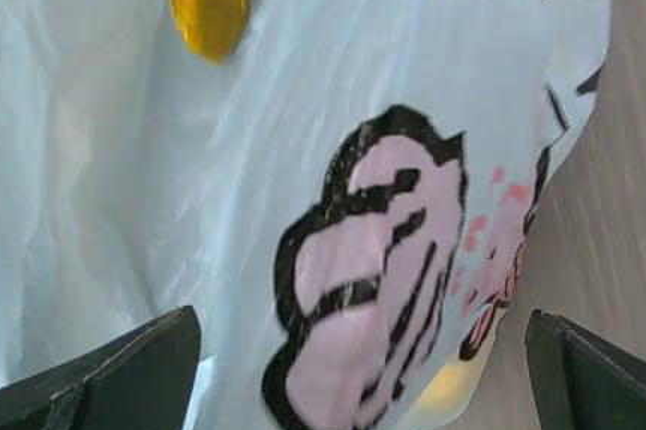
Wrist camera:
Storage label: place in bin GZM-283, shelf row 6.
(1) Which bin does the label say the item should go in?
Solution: GZM-283
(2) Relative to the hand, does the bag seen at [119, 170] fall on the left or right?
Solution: left
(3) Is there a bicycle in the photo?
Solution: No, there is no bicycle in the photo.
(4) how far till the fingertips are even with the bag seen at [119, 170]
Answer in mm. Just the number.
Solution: 145
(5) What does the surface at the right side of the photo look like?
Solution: A plain greyish-brown surface
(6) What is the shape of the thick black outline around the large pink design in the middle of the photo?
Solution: It is a curvy outline with rounded, scalloped bumps along its left side.
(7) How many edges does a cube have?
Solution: 12 edges
